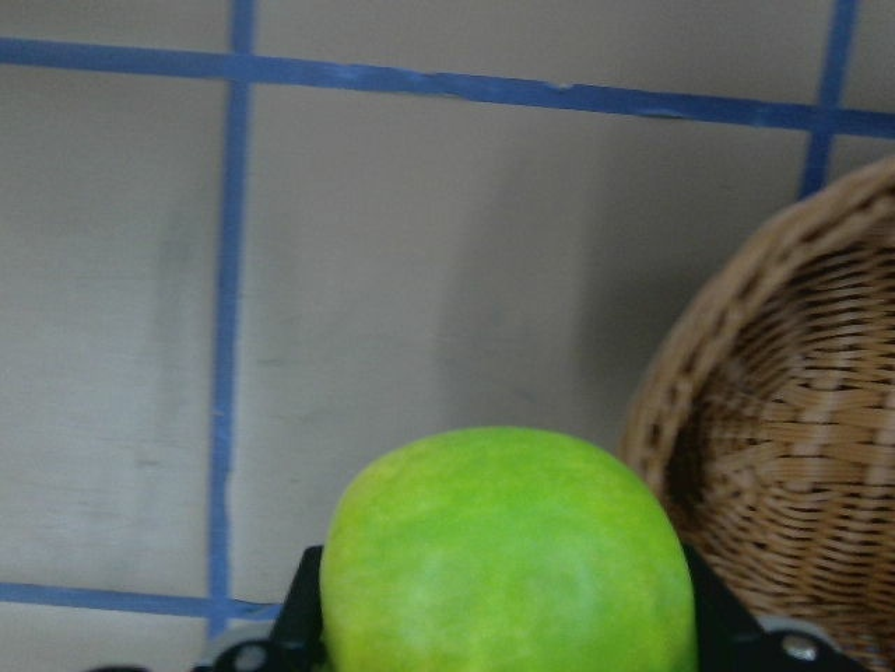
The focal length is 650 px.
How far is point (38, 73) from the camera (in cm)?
25.5
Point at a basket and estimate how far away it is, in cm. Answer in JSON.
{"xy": [760, 430], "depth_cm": 26.9}
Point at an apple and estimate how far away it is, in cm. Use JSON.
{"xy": [490, 549], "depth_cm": 15.1}
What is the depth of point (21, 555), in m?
0.294
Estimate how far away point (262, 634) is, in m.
0.114
